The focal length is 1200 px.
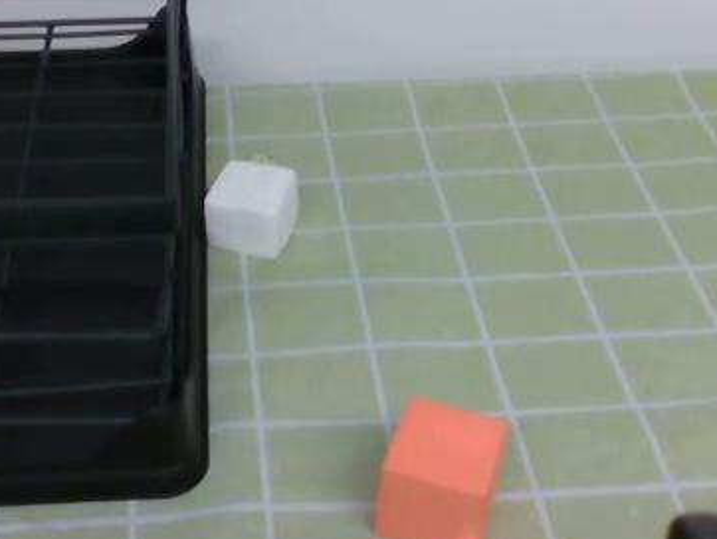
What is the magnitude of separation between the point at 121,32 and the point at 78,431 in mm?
278

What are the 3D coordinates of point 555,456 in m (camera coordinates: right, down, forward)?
(0.070, 0.067, 0.438)

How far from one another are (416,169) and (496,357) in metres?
0.122

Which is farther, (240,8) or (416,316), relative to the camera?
(240,8)

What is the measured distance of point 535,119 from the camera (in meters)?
0.595

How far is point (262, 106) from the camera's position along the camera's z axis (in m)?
0.589

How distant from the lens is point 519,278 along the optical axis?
1.668 feet

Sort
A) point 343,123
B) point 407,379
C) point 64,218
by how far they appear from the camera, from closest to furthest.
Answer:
point 64,218 < point 407,379 < point 343,123

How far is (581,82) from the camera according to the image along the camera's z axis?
2.045 ft

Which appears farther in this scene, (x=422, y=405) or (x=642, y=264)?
(x=642, y=264)

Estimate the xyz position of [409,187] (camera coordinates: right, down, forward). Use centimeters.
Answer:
(2.3, -3.7, 55.0)

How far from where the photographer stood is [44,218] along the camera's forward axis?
373 millimetres

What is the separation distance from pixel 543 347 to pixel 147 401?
0.529 ft

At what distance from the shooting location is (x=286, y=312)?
1.583ft

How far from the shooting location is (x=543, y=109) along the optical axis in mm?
603

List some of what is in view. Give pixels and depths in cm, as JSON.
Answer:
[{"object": "orange cube", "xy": [440, 476], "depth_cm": 38.8}, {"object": "white cube", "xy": [250, 207], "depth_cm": 50.5}]

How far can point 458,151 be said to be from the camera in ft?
1.878

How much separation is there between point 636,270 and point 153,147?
21.8 cm
